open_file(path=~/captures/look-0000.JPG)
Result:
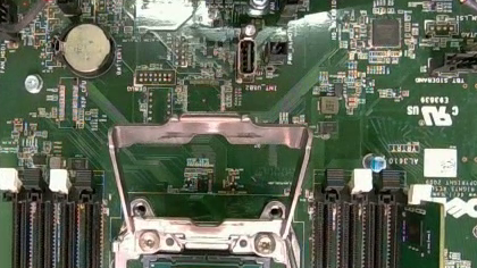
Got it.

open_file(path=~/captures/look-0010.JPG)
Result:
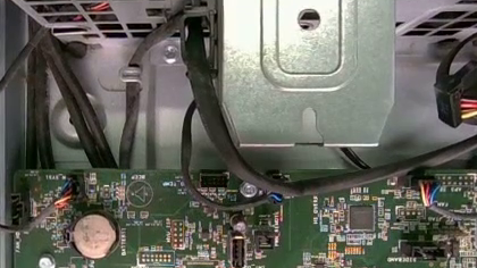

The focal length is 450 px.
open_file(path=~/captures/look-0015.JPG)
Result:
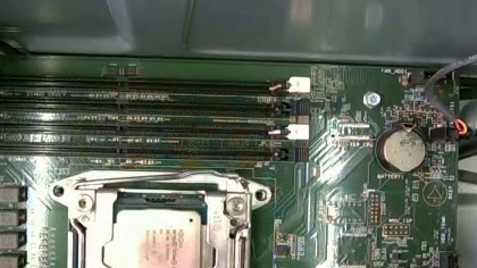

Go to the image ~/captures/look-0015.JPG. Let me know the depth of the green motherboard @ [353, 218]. about 214mm
